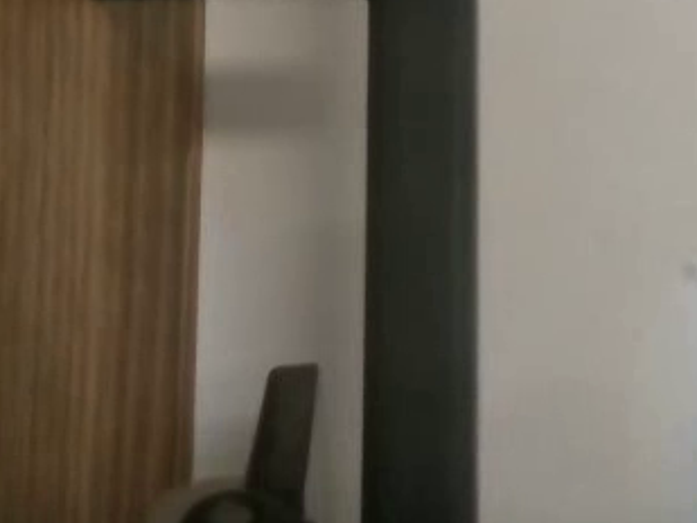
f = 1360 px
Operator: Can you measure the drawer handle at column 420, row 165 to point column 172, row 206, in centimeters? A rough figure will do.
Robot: 7cm
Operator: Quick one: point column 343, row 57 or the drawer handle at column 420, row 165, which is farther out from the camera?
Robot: point column 343, row 57
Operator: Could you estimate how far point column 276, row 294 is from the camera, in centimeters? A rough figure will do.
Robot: 25cm
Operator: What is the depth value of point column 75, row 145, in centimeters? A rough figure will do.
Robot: 19cm
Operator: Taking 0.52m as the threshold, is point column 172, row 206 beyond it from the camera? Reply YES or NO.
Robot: NO
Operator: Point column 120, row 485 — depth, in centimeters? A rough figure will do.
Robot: 21cm
